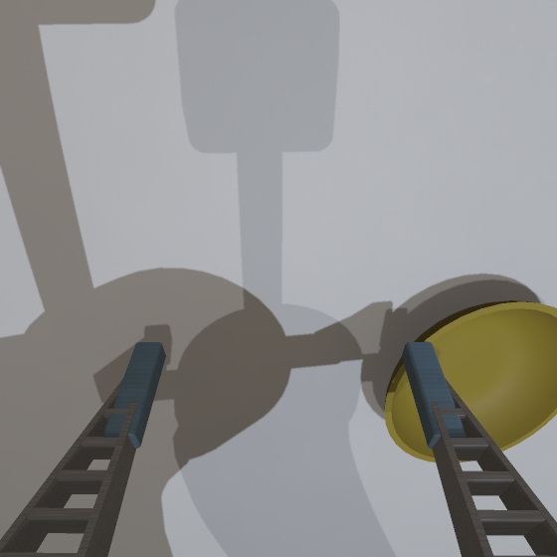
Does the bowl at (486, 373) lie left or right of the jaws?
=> Right
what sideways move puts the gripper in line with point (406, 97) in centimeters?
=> Right by 3.9 centimeters
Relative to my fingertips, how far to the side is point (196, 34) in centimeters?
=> Left by 2.6 centimeters
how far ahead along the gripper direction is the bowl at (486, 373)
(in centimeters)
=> ~1.8 centimeters
